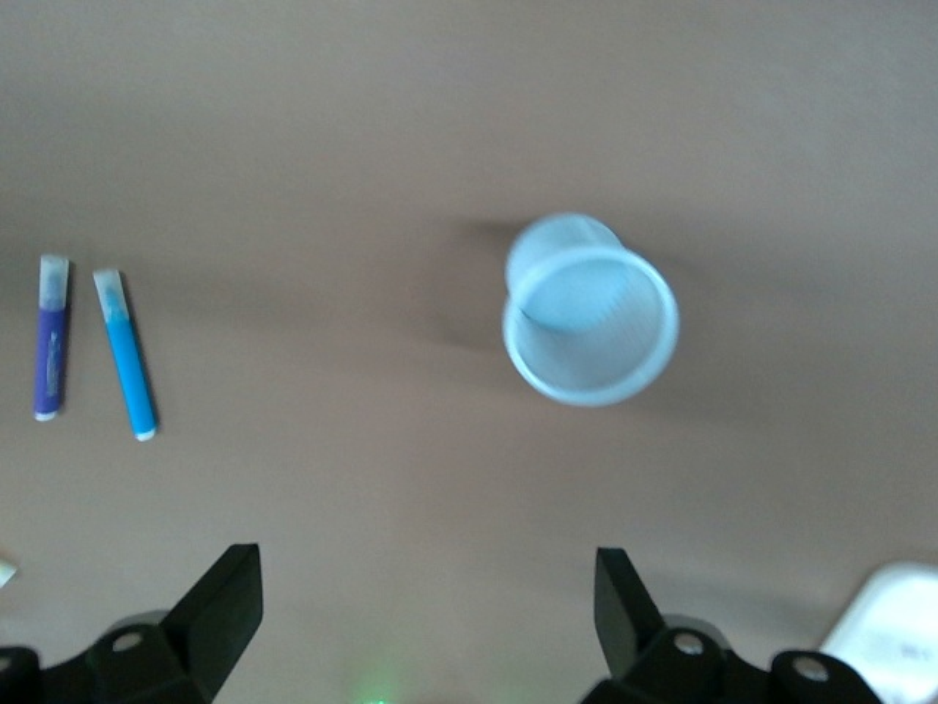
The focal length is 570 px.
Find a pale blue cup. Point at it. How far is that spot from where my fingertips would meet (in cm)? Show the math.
Where the fingertips would meet: at (435, 560), depth ≈ 16.4 cm
Pale blue cup: at (591, 323), depth ≈ 39.2 cm
Ahead = object depth - fingertip depth = 39.2 - 16.4 = 22.8 cm
Right of the fingertips ≈ 9.3 cm
Down from the fingertips ≈ -8.1 cm
Distance = sqrt(ahead^2 + right^2 + down^2) = sqrt(22.8^2 + 9.3^2 + (-8.1)^2) = 25.9 cm
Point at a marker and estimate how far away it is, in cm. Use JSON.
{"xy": [109, 286], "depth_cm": 38.9}
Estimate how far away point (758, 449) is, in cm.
45.2
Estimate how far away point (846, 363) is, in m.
0.418
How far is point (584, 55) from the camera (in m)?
0.332
